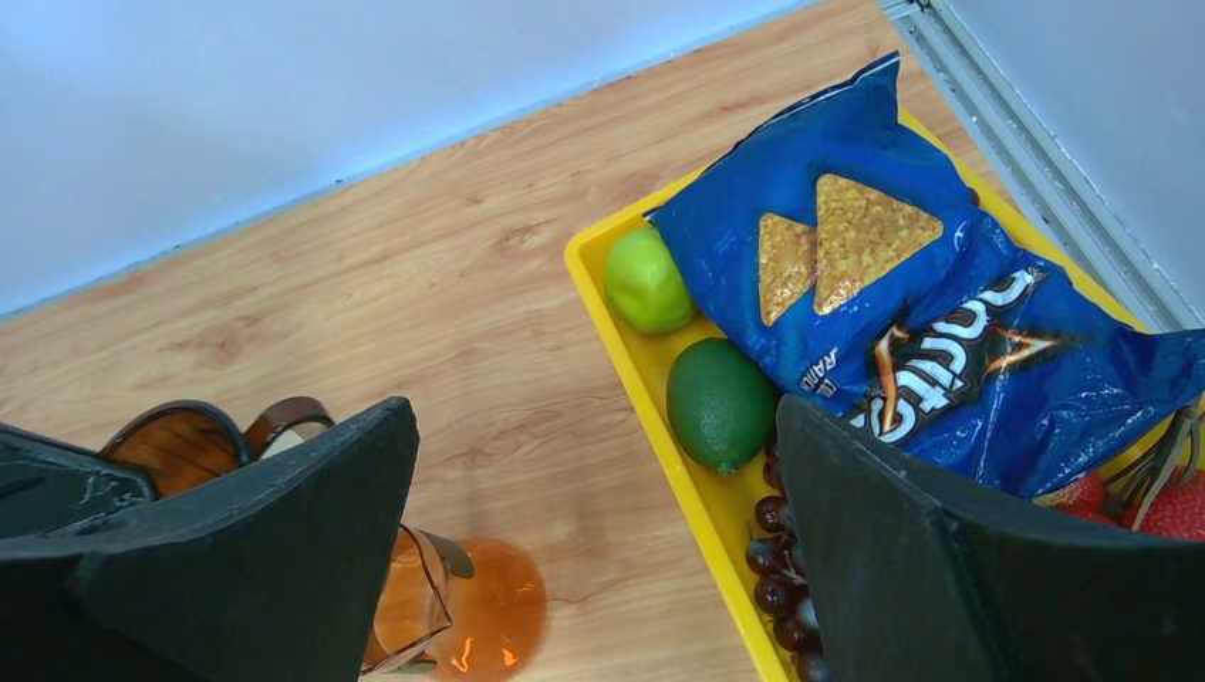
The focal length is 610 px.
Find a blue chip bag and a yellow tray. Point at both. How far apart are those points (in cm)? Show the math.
Blue chip bag: at (968, 361), depth ≈ 27.8 cm
Yellow tray: at (714, 510), depth ≈ 34.9 cm
Difference in the image plane ≈ 13.6 cm
Depth difference = 34.9 − 27.8 = 7.1 cm
Straight-line distance = √(difference in the image plane² + depth difference²) = √(13.6² + 7.1²) = 15.3 cm
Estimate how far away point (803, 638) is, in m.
0.302
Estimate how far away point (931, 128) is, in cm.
45.8
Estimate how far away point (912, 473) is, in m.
0.093
